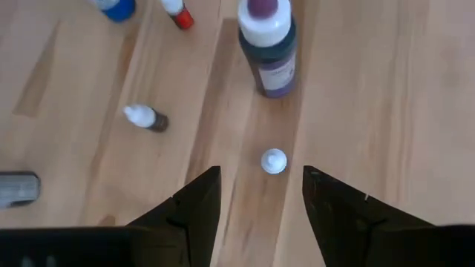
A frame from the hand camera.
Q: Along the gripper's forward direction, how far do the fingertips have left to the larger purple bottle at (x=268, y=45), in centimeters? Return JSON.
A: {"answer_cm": 4.2}
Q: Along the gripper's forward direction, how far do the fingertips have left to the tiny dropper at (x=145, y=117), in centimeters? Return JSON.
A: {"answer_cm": 9.0}
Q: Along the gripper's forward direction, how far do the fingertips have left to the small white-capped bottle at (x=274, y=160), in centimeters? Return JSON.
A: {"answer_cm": 5.2}
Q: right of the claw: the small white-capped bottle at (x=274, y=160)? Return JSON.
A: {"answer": true}
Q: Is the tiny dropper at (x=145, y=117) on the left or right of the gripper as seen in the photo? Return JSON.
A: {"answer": "left"}
